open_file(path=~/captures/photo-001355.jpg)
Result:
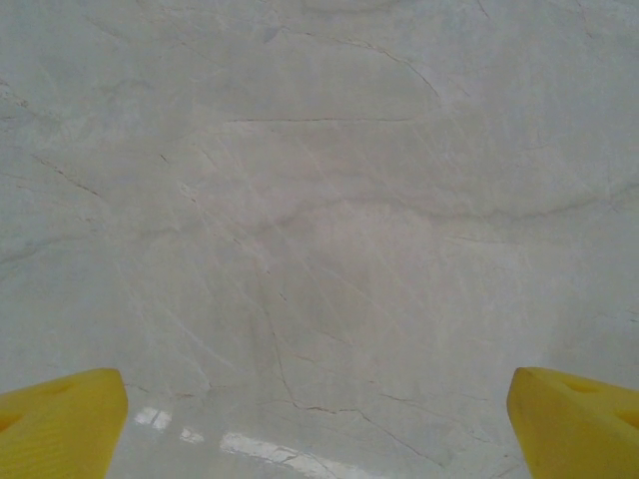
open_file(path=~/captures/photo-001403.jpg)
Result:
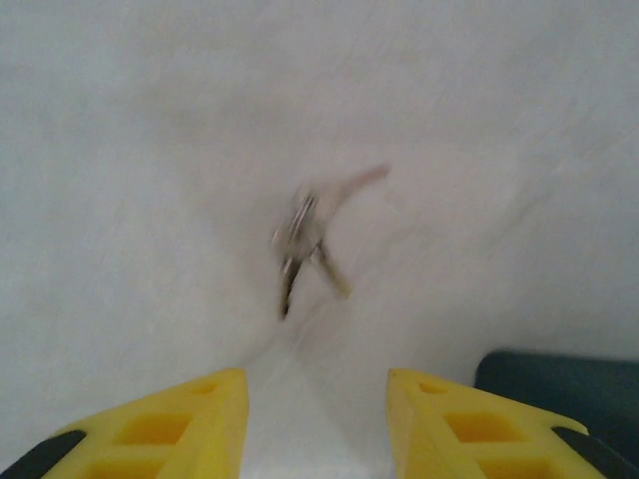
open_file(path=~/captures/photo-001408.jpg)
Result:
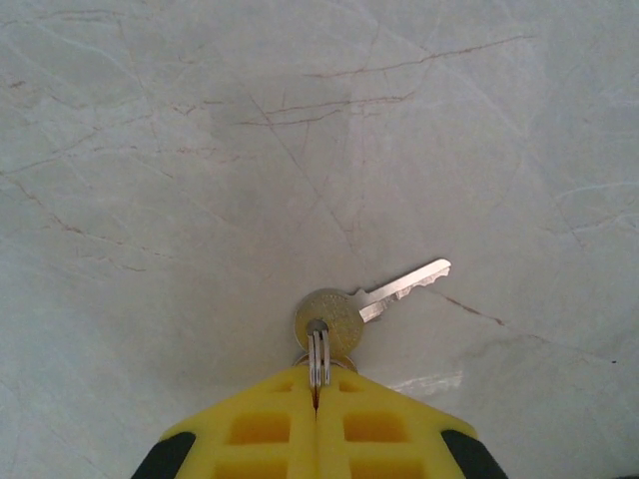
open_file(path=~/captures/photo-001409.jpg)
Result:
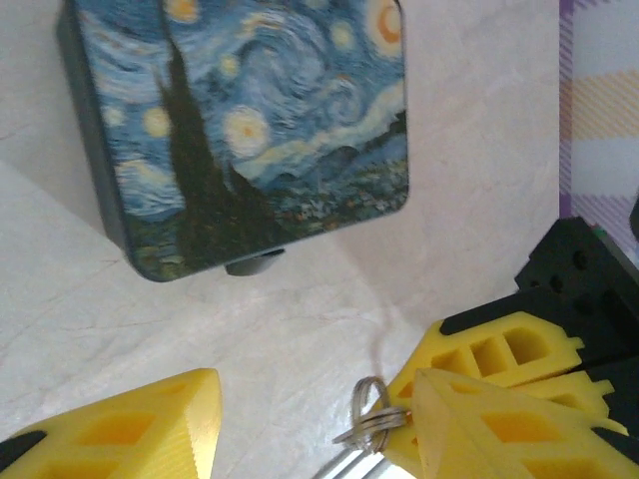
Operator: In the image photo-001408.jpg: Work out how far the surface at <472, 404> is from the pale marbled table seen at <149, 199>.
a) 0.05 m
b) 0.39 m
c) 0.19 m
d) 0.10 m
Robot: d
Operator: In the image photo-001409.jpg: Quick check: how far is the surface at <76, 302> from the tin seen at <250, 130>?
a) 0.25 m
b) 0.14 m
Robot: b
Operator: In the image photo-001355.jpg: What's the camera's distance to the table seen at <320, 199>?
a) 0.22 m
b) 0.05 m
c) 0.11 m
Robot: a
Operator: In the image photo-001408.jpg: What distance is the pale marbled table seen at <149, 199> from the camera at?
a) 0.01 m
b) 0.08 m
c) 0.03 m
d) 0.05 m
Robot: b
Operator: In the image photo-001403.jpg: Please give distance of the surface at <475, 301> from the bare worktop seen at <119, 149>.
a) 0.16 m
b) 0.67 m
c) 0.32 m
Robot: a
